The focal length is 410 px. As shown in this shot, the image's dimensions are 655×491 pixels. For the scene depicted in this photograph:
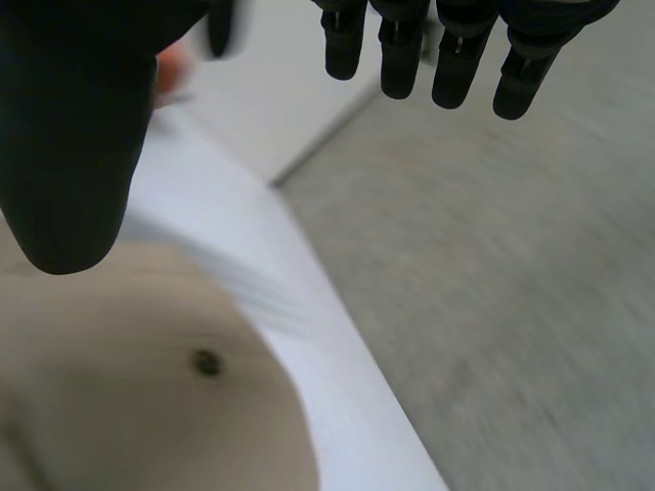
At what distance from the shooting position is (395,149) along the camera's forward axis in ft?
2.687

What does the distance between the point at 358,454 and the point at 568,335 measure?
0.330 m

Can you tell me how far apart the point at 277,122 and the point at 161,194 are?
1.439 feet

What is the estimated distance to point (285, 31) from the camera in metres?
0.757

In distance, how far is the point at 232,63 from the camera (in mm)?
755

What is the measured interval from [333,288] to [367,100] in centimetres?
44.2

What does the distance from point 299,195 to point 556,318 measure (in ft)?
1.876

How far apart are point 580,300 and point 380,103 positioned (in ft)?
1.850

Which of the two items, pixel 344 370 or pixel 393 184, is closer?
pixel 344 370

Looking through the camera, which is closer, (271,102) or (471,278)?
(471,278)

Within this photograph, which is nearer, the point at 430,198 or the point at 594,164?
the point at 594,164

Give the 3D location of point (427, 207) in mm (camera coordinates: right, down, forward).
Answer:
(186, -63, 729)

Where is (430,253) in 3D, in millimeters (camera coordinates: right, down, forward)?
(182, 19, 693)

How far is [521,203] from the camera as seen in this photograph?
636 millimetres

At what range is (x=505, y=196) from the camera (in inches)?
25.78

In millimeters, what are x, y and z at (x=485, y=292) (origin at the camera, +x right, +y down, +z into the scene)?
(248, 77, 618)

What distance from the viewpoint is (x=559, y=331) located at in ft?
1.786

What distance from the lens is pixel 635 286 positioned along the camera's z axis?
0.515 metres

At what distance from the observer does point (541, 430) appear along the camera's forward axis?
20.27 inches

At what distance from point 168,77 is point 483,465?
658 mm

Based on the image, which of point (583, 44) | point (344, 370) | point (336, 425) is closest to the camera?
point (336, 425)

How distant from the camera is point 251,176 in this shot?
0.896 m

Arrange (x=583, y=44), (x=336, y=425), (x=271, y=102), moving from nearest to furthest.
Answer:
(x=336, y=425), (x=583, y=44), (x=271, y=102)
